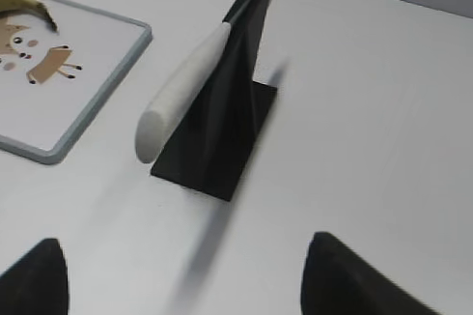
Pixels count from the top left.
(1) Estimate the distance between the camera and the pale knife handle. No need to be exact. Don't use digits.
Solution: eleven inches
